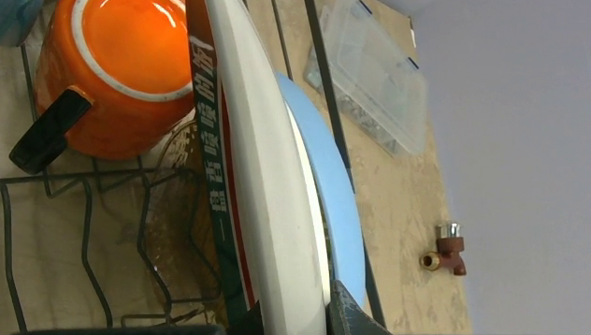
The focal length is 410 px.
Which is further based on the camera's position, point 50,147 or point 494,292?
point 494,292

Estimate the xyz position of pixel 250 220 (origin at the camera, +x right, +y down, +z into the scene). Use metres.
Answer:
(-0.009, 0.011, 0.082)

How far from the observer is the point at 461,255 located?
65.0cm

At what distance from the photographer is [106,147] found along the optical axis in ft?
0.832

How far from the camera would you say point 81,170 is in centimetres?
28.4

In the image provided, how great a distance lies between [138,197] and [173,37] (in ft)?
0.425

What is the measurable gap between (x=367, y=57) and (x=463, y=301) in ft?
1.352

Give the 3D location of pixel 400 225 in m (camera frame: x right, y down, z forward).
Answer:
(0.145, 0.081, 0.550)

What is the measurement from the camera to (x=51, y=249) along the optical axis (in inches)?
10.33

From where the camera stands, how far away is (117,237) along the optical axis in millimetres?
290

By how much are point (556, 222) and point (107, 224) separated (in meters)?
0.580

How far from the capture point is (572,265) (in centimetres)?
54.5

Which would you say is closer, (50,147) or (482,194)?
(50,147)

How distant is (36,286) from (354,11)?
0.444m

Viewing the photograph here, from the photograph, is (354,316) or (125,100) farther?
(125,100)

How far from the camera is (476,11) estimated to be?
26.06 inches

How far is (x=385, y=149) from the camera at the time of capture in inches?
22.14

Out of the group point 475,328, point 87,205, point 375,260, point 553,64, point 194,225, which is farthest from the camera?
point 475,328

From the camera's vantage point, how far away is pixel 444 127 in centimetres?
68.6

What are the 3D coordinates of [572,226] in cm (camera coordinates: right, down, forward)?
(39.4, 8.4, 54.8)

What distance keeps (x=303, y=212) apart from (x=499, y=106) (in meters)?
0.637

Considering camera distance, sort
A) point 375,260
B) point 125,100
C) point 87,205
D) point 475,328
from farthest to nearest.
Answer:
point 475,328
point 375,260
point 87,205
point 125,100

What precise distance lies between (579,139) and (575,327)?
0.264 m
